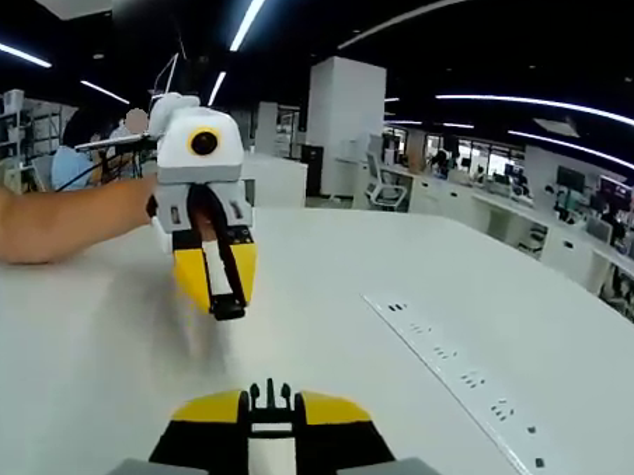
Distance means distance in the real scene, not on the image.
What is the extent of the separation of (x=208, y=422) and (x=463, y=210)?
2.63m

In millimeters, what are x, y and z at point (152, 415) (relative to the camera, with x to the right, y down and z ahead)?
(-102, 113, 142)

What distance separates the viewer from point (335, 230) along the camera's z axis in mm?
592

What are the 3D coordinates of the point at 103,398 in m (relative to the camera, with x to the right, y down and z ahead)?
(-0.143, 0.109, 0.140)

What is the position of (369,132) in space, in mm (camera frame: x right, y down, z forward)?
(922, -1769, 4742)

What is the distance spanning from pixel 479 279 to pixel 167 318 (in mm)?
453

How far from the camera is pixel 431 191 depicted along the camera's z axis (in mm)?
2677

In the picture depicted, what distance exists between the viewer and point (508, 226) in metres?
2.49

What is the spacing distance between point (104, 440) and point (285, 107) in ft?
19.89

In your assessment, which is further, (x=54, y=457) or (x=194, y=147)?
(x=194, y=147)

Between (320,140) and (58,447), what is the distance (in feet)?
16.53

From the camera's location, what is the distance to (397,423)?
0.17 m

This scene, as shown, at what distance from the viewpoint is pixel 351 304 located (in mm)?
319

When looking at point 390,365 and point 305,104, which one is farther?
point 305,104

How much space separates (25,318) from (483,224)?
2.83m

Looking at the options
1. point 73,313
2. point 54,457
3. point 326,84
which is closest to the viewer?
point 54,457

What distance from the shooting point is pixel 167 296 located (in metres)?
0.28

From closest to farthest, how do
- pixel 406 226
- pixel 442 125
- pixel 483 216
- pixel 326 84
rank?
1. pixel 406 226
2. pixel 483 216
3. pixel 326 84
4. pixel 442 125

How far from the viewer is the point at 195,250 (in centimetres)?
19.8

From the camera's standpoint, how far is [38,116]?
3136 millimetres

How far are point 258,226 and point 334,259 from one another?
193 millimetres

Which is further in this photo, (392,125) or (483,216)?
(392,125)

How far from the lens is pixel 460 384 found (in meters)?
0.21
